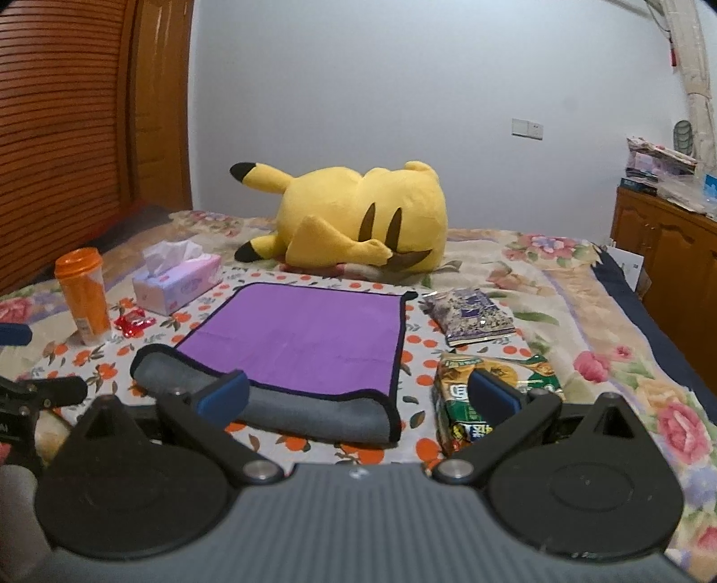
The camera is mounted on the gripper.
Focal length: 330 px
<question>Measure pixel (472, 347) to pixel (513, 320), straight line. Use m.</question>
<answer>~0.141 m</answer>
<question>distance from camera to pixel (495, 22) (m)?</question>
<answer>~1.167 m</answer>
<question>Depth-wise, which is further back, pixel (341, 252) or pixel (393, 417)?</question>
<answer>pixel (341, 252)</answer>
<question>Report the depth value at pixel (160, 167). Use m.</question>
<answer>~1.550 m</answer>
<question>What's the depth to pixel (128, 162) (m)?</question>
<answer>~0.821 m</answer>
